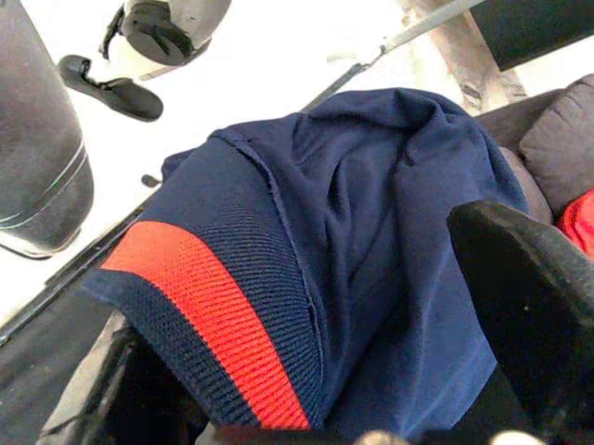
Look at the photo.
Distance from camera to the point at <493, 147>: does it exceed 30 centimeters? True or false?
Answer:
False.
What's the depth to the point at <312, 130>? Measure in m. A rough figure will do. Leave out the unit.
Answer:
0.14
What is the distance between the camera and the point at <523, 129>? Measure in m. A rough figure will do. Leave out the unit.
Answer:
0.86
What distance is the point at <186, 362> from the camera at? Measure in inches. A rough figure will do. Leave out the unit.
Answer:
2
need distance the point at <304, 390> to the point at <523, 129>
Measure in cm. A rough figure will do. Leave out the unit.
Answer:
98
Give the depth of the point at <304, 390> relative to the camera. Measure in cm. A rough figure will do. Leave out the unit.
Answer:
7
